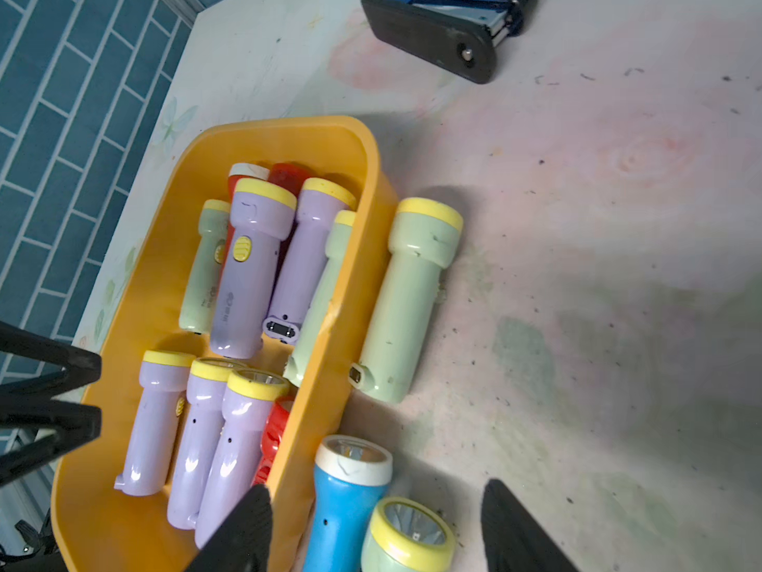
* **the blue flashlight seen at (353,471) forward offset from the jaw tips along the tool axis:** 7 cm
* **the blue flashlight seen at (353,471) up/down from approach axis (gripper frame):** down by 8 cm
